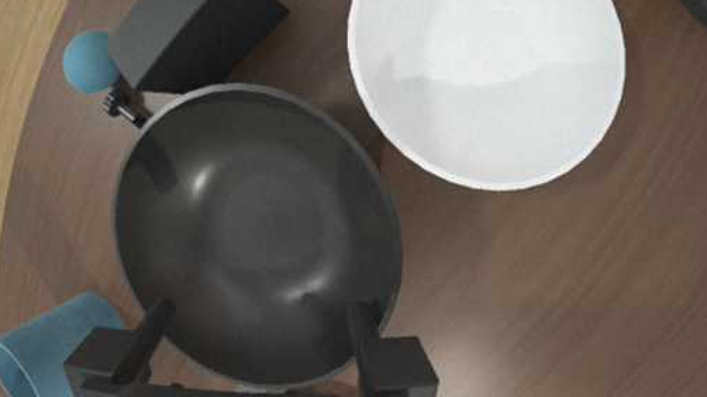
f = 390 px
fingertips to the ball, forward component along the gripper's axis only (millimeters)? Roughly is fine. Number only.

56

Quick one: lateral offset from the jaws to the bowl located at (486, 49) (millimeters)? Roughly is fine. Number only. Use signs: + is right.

114

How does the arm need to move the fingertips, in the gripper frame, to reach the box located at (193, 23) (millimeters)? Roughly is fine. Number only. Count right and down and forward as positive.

(-26, -131, 0)

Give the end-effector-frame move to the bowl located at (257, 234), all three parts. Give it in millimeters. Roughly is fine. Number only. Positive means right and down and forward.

(-7, -21, 57)

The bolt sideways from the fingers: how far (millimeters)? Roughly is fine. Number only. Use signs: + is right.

-100

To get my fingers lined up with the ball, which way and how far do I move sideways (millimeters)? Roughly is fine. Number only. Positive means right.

-112

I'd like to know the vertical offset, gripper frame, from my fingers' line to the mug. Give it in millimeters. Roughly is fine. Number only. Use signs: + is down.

61

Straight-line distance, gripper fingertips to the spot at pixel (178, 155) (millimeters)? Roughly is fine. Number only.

98

